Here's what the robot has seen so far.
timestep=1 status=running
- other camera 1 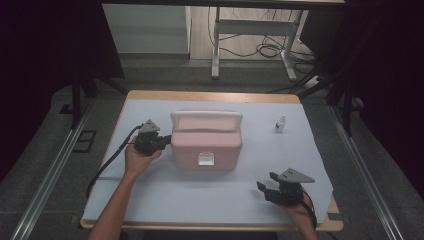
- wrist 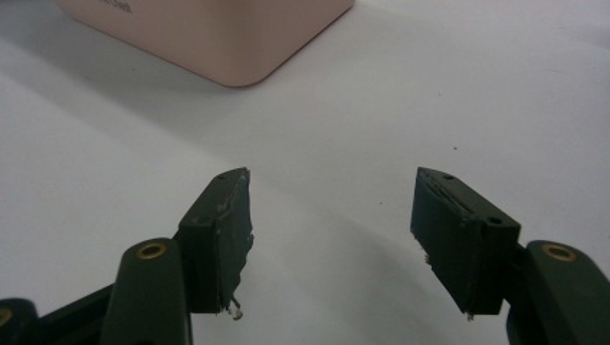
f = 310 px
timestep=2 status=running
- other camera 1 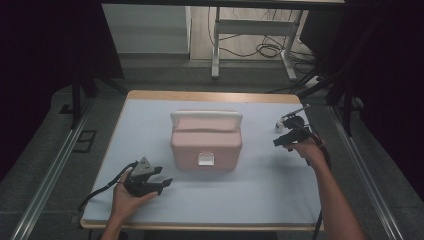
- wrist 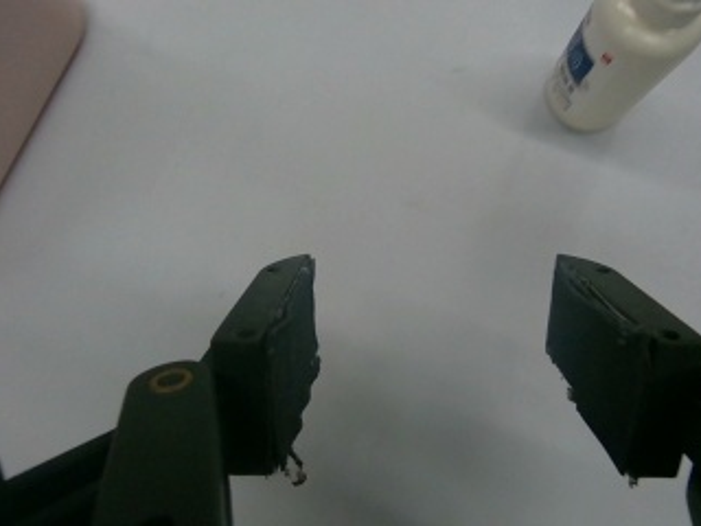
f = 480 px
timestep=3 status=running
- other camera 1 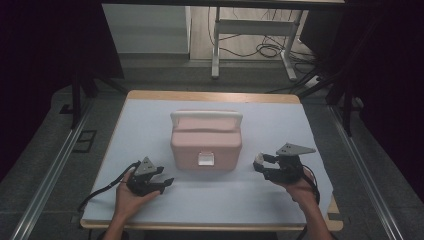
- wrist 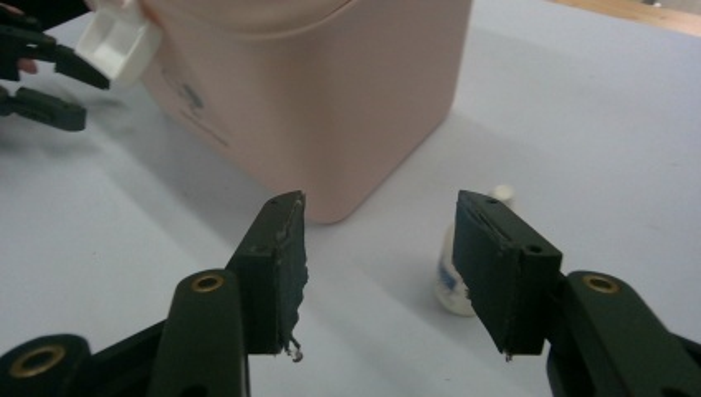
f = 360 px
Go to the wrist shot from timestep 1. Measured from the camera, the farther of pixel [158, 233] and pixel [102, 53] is pixel [102, 53].
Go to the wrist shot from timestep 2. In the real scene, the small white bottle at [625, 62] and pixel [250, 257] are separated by 13.2cm, point to point.
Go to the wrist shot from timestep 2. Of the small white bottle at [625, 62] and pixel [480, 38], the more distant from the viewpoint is pixel [480, 38].
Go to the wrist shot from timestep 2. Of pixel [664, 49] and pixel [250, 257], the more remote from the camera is pixel [250, 257].
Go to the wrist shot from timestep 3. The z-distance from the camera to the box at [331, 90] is 14.6cm.
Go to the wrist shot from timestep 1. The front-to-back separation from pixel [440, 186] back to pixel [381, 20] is 14.4cm.
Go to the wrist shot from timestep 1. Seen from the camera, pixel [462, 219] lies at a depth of 7.1cm.
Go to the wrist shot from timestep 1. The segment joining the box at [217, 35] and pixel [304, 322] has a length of 13.7cm.
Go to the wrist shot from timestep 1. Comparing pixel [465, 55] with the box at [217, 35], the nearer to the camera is the box at [217, 35].
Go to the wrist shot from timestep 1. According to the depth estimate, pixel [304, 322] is 10.8cm from the camera.
